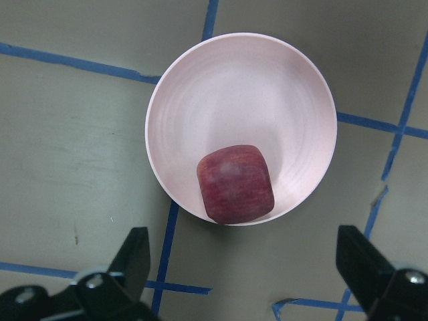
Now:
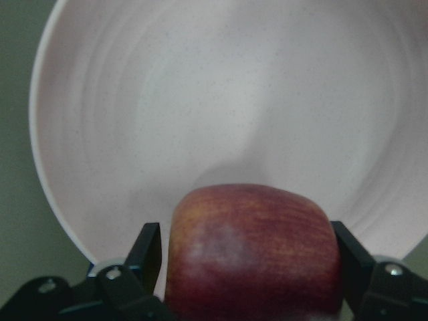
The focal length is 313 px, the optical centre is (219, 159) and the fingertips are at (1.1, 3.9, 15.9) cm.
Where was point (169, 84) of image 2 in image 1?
[195, 117]
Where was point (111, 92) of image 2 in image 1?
[171, 124]
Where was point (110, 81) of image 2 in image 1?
[170, 120]
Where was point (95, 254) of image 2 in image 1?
[170, 190]
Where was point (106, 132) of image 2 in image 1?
[171, 142]
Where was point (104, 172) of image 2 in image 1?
[172, 158]
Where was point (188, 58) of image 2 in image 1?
[202, 104]
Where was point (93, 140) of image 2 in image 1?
[166, 146]
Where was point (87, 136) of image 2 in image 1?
[164, 145]
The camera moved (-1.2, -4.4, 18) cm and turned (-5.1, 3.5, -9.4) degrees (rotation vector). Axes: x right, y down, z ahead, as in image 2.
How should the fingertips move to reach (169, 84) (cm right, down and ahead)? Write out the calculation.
Match in image 1: (195, 117)
Lens distortion: small
Corrected for the turn = (195, 117) rotated by (5.1, -3.5, 9.4) degrees = (185, 83)
Parallax in x = 185 - 169 = 16 px
Pixels from centre = 185 - 219 = -34 px
Depth = (focal length * move right - pixels from centre * move ahead) / parallax = (313 * (-1.2) - (-34) * 18) / 16 = (-375.6 - (-612)) / 16 = 236.4 / 16 = 14.8 cm
Right of the camera = (x - centre x) * depth / focal length = (169 - 219) * 14.8 / 313 = -2.4 cm
Down from the camera = (y - centre y) * depth / focal length = (84 - 159) * 14.8 / 313 = -3.5 cm
From the fingertips = (right, down, depth) - fingertips = (-2.4, -3.5, 14.8) - (1.1, 3.9, 15.9) = (-3.5, -7.4, -1.1) cm
Would the fingertips close on that exact spot? no
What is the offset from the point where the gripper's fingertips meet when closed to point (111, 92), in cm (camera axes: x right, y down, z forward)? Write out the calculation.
Match in image 1: (171, 124)
Lens distortion: small
Corrected for the turn = (171, 124) rotated by (5.1, -3.5, 9.4) degrees = (159, 86)
Parallax in x = 159 - 111 = 48 px
Pixels from centre = 159 - 219 = -60 px
Depth = (focal length * move right - pixels from centre * move ahead) / parallax = (313 * (-1.2) - (-60) * 18) / 48 = (-375.6 - (-1080)) / 48 = 704.4 / 48 = 14.7 cm
Right of the camera = (x - centre x) * depth / focal length = (111 - 219) * 14.7 / 313 = -5.1 cm
Down from the camera = (y - centre y) * depth / focal length = (92 - 159) * 14.7 / 313 = -3.1 cm
From the fingertips = (right, down, depth) - fingertips = (-5.1, -3.1, 14.7) - (1.1, 3.9, 15.9) = (-6.2, -7.0, -1.2) cm
Would the fingertips close on that exact spot? no
